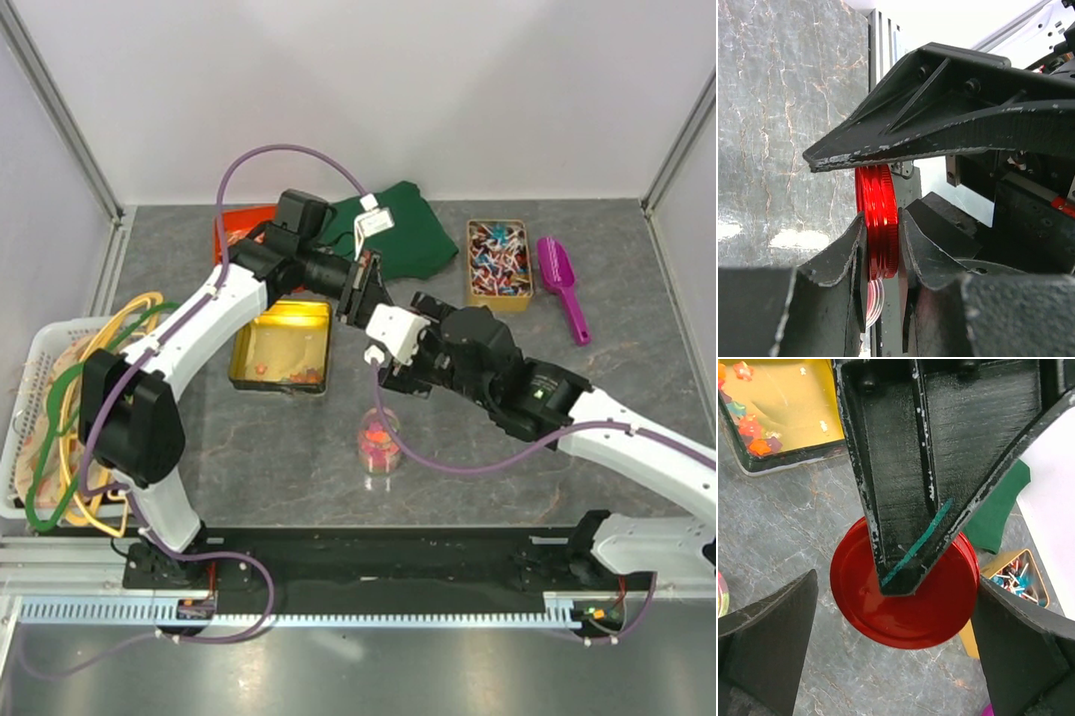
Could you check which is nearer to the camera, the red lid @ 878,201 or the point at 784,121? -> the red lid @ 878,201
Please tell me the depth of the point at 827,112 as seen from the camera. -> 0.480m
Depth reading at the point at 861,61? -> 0.584m
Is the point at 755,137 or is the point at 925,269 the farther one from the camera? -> the point at 755,137
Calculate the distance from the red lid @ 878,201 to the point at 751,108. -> 0.343m
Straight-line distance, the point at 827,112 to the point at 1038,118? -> 0.421m
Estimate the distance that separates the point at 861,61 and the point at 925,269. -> 0.576m
